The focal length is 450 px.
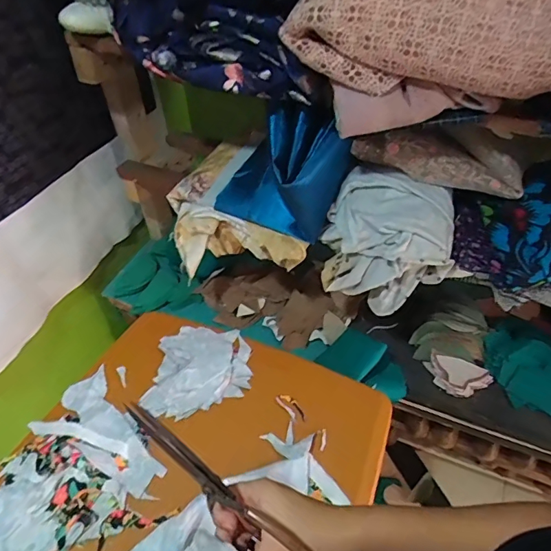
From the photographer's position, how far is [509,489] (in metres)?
1.159

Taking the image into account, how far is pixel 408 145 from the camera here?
640mm

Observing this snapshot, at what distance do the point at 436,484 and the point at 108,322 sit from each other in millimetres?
994

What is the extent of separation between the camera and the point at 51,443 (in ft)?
2.133

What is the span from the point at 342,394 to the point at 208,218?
1.184ft

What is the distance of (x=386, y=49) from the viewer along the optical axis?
0.484m

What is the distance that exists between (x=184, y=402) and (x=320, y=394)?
21.5cm

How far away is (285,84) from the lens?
23.14 inches

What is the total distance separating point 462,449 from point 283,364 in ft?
1.718

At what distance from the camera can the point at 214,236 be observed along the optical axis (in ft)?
2.564

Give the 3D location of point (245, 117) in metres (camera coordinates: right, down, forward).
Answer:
(-0.058, -0.313, 0.890)

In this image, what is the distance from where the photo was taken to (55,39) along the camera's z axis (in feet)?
2.560

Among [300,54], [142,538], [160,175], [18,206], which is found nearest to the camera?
[300,54]

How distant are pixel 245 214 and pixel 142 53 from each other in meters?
0.265

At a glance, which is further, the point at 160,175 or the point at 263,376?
the point at 160,175

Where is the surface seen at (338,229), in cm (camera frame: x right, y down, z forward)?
(9.6, -7.0, 67.8)

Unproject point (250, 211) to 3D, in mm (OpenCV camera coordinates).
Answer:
(-40, -101, 711)

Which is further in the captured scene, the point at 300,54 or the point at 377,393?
the point at 377,393

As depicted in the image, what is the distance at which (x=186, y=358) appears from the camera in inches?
29.58

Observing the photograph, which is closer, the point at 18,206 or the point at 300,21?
the point at 300,21

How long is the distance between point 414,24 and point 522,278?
13.66 inches

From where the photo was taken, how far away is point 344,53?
505 mm

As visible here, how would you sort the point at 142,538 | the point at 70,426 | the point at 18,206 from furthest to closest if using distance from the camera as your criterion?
the point at 18,206 > the point at 70,426 > the point at 142,538
